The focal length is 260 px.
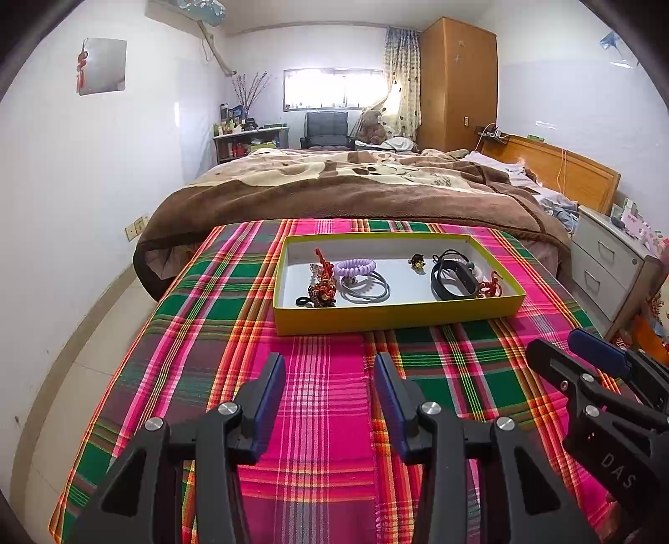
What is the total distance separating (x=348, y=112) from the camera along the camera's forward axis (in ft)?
7.624

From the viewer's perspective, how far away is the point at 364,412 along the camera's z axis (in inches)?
6.88

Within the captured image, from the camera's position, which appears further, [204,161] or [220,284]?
[204,161]

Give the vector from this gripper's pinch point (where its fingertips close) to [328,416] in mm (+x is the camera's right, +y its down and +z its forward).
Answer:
(-2, 55, 42)

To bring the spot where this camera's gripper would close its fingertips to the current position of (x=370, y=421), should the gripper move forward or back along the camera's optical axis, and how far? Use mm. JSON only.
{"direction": "forward", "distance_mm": 39}

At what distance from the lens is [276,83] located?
7.015 feet

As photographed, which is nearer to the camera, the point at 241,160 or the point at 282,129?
the point at 241,160

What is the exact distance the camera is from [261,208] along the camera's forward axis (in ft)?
2.352

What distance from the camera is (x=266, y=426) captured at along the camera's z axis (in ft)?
0.262

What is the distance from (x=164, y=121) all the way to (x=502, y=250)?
2146 mm

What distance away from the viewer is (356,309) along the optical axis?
22.1 centimetres

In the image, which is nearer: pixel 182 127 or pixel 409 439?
pixel 409 439

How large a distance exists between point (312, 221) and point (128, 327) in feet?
3.607

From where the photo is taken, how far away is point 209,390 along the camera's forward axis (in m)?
0.185

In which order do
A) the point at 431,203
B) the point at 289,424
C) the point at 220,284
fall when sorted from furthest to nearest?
the point at 431,203, the point at 220,284, the point at 289,424

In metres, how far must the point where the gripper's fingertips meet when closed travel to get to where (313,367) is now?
0.083

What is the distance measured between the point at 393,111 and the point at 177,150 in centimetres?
222.0

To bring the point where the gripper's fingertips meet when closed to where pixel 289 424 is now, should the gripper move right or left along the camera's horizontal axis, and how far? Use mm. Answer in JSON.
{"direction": "left", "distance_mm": 30}

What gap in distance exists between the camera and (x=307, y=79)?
215.5 centimetres

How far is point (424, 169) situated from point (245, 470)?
1.311 m

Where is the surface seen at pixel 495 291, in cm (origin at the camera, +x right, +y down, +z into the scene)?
(20.5, -0.1, 27.5)

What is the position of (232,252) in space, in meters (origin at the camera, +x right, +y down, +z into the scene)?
(-0.149, -0.060, 0.366)

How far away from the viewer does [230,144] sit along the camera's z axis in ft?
7.433

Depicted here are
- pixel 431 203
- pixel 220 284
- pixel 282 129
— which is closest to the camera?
pixel 220 284

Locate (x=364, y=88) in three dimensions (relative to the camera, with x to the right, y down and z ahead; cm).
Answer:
(37.9, -231.3, 223.0)

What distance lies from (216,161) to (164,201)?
195.4 cm

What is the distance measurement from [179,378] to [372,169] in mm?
1119
